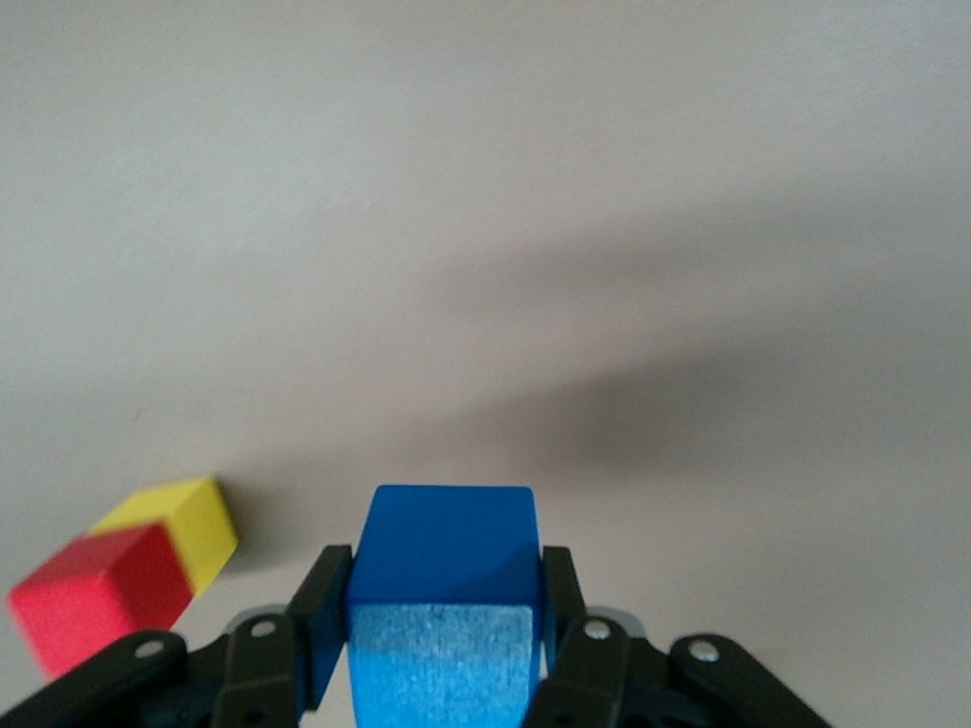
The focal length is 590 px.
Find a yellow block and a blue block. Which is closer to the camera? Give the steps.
Yellow block: pixel (190, 507), depth ~ 32.2 cm
Blue block: pixel (443, 598), depth ~ 13.4 cm
Depths: 13.4 < 32.2
Closer: blue block
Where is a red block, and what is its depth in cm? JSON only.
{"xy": [113, 584], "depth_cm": 25.5}
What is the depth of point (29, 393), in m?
0.332
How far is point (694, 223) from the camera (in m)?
0.307
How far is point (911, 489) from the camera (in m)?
0.350
